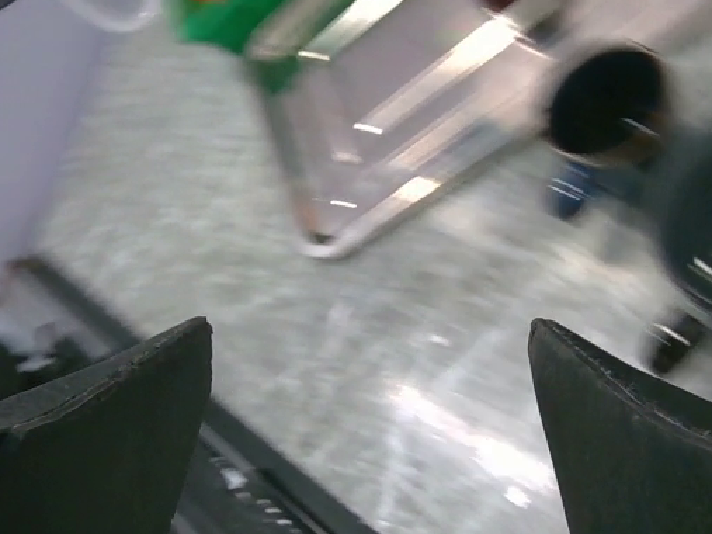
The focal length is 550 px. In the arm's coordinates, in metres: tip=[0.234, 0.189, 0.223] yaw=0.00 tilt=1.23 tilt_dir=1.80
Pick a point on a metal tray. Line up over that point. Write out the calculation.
Metal tray: at (417, 83)
Going straight down, the gripper lands at: (584, 381)
Offset right in the image ≈ -0.102 m
Offset up in the image ≈ 0.229 m
Image right, in the arm's axes = (cos(yaw), sin(yaw)) = (cos(0.00), sin(0.00)) = (1.000, 0.000)
Image up, in the arm's axes = (-sin(yaw), cos(yaw)) = (0.000, 1.000)
Move = offset right * image right + offset up * image up = -0.102 * (1.000, 0.000) + 0.229 * (0.000, 1.000) = (-0.102, 0.229) m
Target = tip + move = (0.234, 0.189) + (-0.102, 0.229) = (0.132, 0.418) m
Length of the move = sqrt((-0.102)^2 + 0.229^2) = 0.251 m
Lined up before the move (within 0.02 m)? 0.251 >= 0.02, so no
